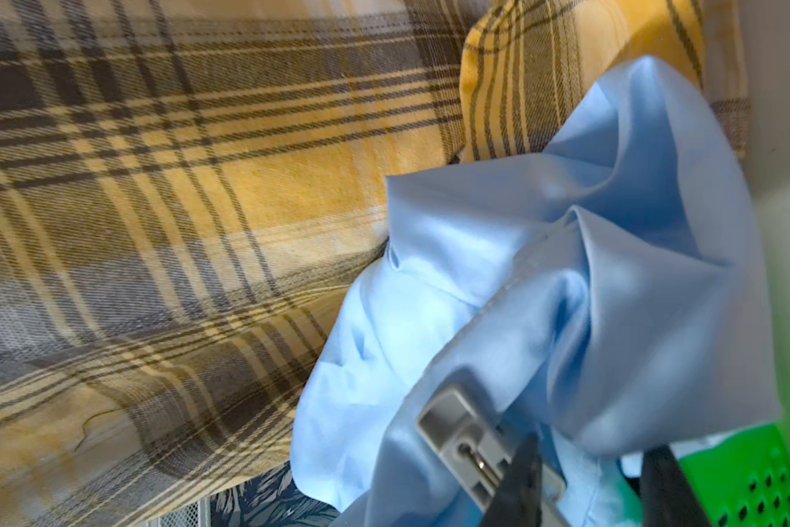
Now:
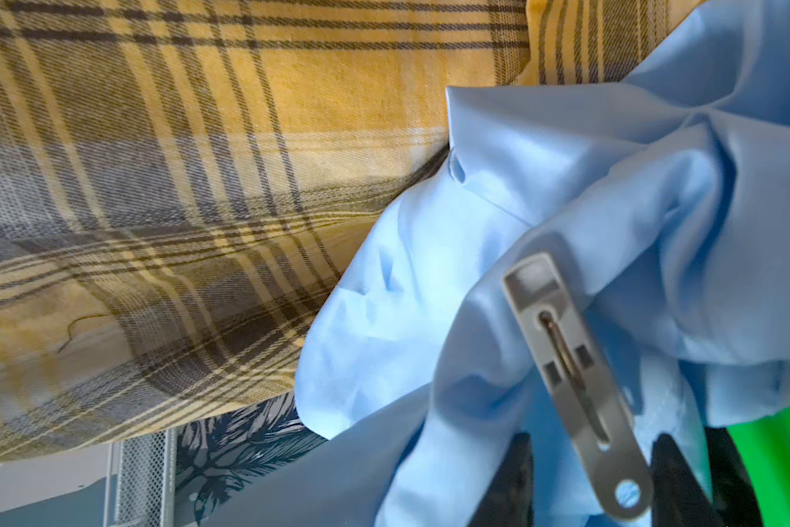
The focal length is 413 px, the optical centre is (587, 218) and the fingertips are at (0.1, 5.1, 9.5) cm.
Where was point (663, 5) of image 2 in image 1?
[576, 73]
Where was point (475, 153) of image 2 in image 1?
[406, 241]
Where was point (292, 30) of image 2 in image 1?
[248, 142]
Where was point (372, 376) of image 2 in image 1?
[359, 441]
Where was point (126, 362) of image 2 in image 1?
[136, 452]
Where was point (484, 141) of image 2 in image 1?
[412, 230]
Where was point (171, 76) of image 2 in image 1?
[146, 198]
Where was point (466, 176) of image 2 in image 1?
[399, 262]
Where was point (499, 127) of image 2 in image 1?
[425, 216]
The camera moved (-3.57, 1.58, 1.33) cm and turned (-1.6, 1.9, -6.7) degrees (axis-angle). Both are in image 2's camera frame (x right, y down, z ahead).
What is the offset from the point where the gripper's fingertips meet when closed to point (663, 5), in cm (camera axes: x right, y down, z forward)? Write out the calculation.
In image 1: (576, 73)
Lens distortion: small
Corrected for the turn = (576, 73) rotated by (1.6, -1.9, 6.7) degrees = (580, 59)
Shift in x = 580 - 663 = -83 px
Pixels from centre = 580 - 587 = -7 px
Depth = (focal length * move right - pixels from centre * move ahead) / shift = (413 * (-3.57) - (-7) * 1.33) / (-83) = (-1474.41 - (-9.31)) / (-83) = -1465.1 / (-83) = 17.7 cm
Right of the camera: about 3.2 cm
Down from the camera: about -8.5 cm
From the fingertips = (right, down, depth) - fingertips = (3.2, -8.5, 17.7) - (0.1, 5.1, 9.5) = (3.1, -13.6, 8.2) cm
Is that point where the fingertips would close? no
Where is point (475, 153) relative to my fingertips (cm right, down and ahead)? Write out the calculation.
In image 1: (406, 241)
Lens distortion: small
Corrected for the turn = (406, 241) rotated by (1.6, -1.9, 6.7) degrees = (389, 207)
Shift in x = 389 - 475 = -86 px
Pixels from centre = 389 - 587 = -198 px
Depth = (focal length * move right - pixels from centre * move ahead) / shift = (413 * (-3.57) - (-198) * 1.33) / (-86) = (-1474.41 - (-263.34)) / (-86) = -1211.07 / (-86) = 14.1 cm
Right of the camera = (x - centre x) * depth / focal length = (475 - 587) * 14.1 / 413 = -3.8 cm
Down from the camera = (y - centre y) * depth / focal length = (153 - 218) * 14.1 / 413 = -2.2 cm
From the fingertips = (right, down, depth) - fingertips = (-3.8, -2.2, 14.1) - (0.1, 5.1, 9.5) = (-3.9, -7.3, 4.6) cm
Is that point where the fingertips would close? no
